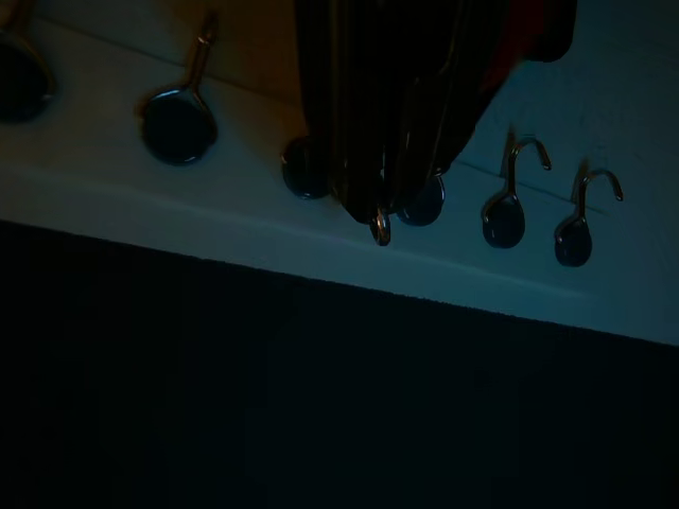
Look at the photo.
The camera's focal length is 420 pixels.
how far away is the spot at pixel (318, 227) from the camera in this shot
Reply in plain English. The distance from the camera to the spot at pixel (318, 227) is 13.0 cm.
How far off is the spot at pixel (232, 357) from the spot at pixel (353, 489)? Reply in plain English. Straight-line distance, the spot at pixel (353, 489) to the spot at pixel (232, 357): 6.4 cm.
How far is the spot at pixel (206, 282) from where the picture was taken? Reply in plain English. Measured from the camera, the spot at pixel (206, 282) is 12.0 cm away.
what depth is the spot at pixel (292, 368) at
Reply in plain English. The camera is separated from the spot at pixel (292, 368) by 13.4 cm.
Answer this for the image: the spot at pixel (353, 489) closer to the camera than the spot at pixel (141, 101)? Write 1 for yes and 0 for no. 0
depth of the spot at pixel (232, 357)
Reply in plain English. The camera is separated from the spot at pixel (232, 357) by 12.6 cm.
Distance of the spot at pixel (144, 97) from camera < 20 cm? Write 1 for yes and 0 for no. 1
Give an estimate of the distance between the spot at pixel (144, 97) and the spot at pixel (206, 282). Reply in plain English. distance from the spot at pixel (144, 97) to the spot at pixel (206, 282) is roughly 5.1 cm
